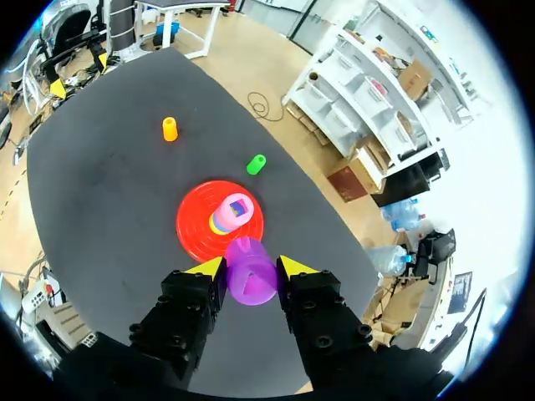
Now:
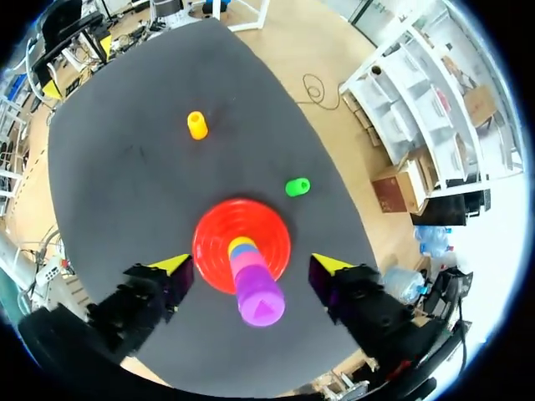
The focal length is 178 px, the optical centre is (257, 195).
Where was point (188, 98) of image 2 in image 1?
[157, 112]
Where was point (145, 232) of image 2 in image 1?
[131, 225]
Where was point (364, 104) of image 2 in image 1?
[306, 109]
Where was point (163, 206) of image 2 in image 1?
[146, 198]
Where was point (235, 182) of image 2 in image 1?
[205, 170]
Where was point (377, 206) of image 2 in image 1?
[339, 198]
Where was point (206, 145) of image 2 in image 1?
[178, 145]
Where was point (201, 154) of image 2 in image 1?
[174, 152]
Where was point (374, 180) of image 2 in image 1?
[329, 175]
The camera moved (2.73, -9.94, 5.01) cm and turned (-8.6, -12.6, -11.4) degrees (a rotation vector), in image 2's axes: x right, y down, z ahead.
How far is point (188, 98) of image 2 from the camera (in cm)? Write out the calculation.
Match in image 1: (157, 112)
Lens distortion: too large to triangulate
Estimated depth ~ 31.6 cm
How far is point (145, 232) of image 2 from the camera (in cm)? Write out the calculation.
Match in image 1: (131, 225)
Lens distortion: too large to triangulate
Estimated depth ~ 27.9 cm
